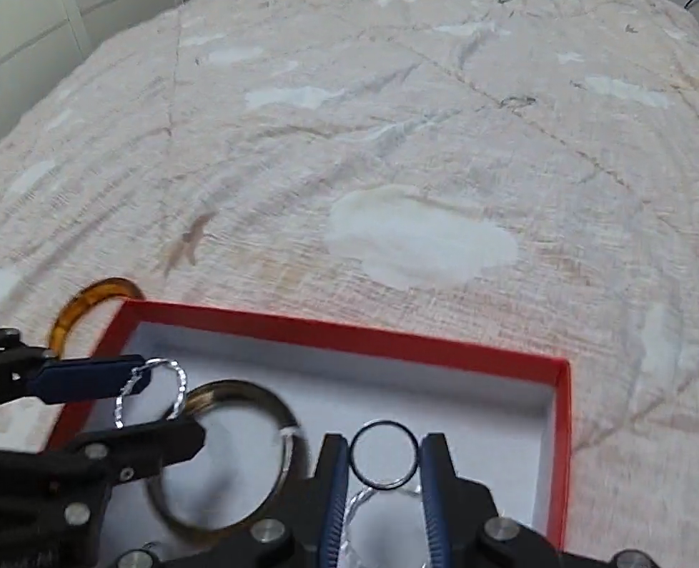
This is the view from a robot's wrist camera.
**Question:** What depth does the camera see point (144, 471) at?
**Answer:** Around 124 millimeters.

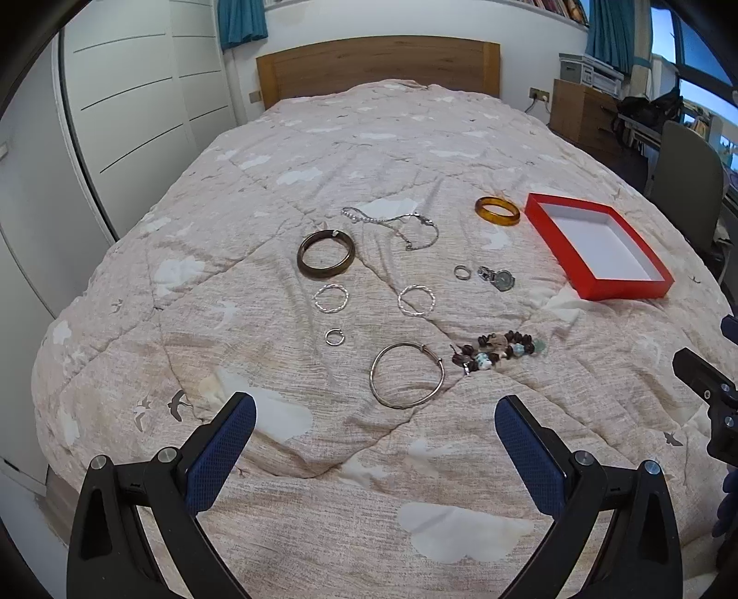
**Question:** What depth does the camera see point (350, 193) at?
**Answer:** Around 460 millimeters.

